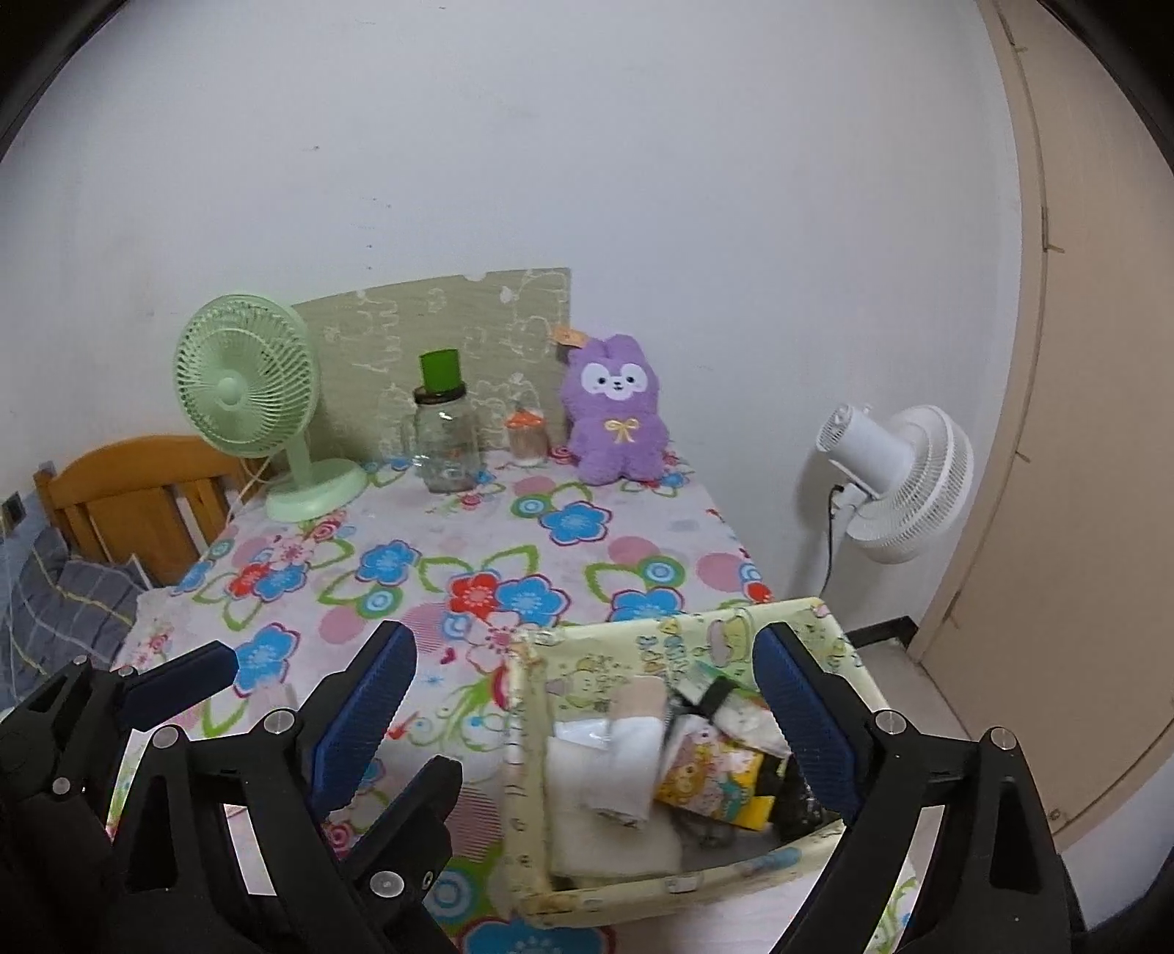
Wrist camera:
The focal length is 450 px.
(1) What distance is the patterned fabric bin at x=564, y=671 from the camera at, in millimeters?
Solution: 256
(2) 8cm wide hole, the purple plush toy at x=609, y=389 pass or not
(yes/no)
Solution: No
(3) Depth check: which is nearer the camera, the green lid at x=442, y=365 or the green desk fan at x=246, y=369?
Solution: green desk fan
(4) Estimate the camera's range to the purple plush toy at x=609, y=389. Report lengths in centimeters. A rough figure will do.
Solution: 59
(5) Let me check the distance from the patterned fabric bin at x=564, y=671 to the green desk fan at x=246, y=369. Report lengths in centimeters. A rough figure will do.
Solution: 47
